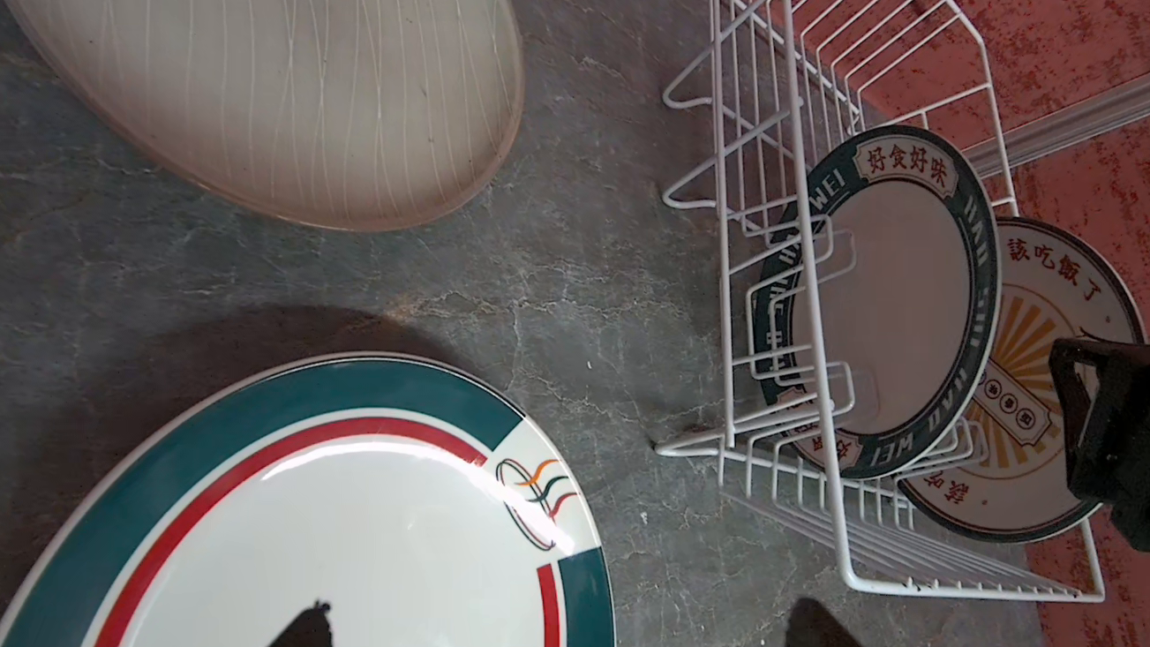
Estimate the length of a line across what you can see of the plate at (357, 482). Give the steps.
Real span ~ 19.2 cm
Edge pixels: (19, 592), (608, 592)
Span in the image = 608 - 19 = 589 px
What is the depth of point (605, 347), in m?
0.326
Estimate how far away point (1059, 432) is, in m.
0.361
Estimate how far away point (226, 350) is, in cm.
21.2
